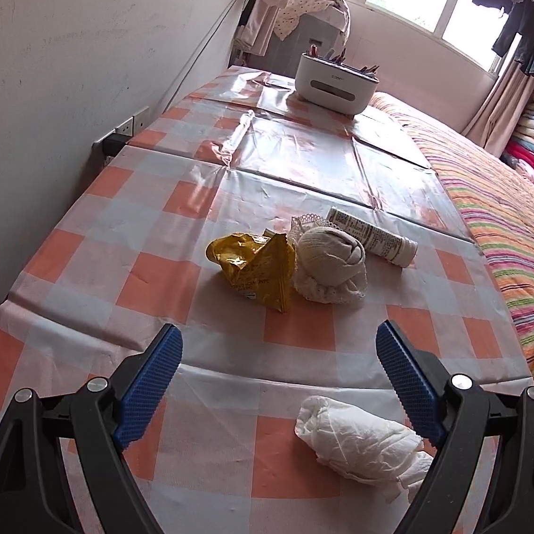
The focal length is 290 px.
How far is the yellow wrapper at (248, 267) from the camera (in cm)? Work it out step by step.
Real span ≈ 5.8 cm
Opposite edges: (215, 263), (292, 274)
Span in pixels = √((292 − 215)² + (274 − 263)²) = 78 px
Distance from the camera = focal length × real span ÷ span in pixels = 290 × 5.8 ÷ 78 = 21.6 cm
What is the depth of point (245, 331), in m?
0.20
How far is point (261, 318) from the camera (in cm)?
21.3
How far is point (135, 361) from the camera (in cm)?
8.4
